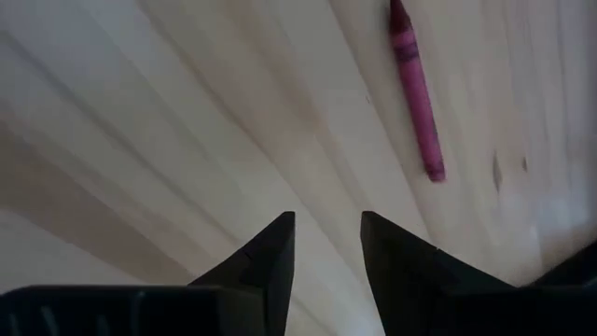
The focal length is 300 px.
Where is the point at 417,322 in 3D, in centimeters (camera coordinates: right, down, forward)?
(2.5, 3.3, 6.6)

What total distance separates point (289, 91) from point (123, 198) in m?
0.080

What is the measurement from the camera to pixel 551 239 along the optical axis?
22.7 centimetres

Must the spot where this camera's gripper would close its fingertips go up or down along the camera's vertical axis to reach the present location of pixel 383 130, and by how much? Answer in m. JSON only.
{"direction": "up", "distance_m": 0.037}

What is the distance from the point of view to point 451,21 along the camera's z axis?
0.131m

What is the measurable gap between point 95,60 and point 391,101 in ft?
0.381

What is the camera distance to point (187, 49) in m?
0.107

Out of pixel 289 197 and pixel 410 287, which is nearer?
pixel 410 287

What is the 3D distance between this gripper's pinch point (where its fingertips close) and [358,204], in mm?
53

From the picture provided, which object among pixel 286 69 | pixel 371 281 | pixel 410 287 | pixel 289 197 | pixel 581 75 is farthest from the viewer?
pixel 581 75

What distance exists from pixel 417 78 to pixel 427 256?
9.1cm

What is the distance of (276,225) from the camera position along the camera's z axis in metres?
0.090

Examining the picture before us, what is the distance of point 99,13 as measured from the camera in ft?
0.312

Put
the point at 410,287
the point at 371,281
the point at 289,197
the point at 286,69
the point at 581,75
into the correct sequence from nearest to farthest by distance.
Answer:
the point at 410,287
the point at 371,281
the point at 286,69
the point at 289,197
the point at 581,75

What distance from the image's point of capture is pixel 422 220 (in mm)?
177

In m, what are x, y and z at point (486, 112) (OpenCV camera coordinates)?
(0.096, -0.030, 0.157)

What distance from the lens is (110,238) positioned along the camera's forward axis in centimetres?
12.7

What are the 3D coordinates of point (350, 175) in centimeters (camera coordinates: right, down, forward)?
(2.4, 0.2, 14.9)

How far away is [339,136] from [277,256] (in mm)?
80

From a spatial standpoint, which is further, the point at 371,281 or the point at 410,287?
the point at 371,281

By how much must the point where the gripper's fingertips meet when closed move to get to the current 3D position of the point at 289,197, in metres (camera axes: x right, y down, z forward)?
(-0.016, -0.006, 0.035)

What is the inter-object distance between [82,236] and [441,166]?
0.171m

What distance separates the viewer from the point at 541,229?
8.56 inches

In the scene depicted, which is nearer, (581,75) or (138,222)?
(138,222)

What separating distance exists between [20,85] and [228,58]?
0.218ft

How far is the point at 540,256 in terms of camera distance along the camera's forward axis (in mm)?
232

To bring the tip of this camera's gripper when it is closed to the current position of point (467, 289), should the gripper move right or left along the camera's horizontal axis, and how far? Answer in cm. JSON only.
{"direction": "right", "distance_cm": 2.0}
